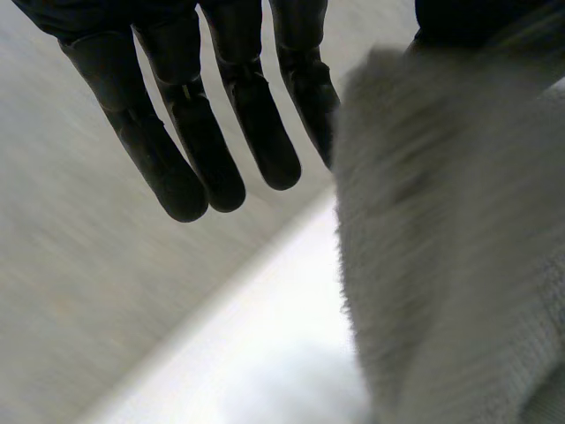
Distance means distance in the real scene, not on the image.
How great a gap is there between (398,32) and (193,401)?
828 mm

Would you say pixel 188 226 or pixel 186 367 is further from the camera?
pixel 188 226

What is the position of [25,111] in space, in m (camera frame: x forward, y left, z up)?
(0.465, 0.350, 0.140)

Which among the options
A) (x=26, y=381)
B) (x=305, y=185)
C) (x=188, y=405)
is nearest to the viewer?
(x=188, y=405)

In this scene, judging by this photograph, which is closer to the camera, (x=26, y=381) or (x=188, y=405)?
(x=188, y=405)

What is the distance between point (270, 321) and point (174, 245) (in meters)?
0.210

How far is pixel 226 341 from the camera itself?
1.512 ft

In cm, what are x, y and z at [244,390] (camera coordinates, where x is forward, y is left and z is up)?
(35.4, 4.0, -18.1)

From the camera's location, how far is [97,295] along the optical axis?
1.622 feet

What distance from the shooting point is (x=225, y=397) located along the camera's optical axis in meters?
0.363

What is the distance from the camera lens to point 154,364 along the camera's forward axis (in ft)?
1.715

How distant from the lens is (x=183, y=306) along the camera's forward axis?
547mm

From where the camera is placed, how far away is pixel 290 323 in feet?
1.318

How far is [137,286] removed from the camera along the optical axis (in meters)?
0.519

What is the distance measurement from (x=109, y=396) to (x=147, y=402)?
0.083 meters

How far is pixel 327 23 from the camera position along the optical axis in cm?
69.6

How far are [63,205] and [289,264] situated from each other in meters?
0.337

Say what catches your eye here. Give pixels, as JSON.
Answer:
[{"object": "towel", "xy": [441, 248]}]
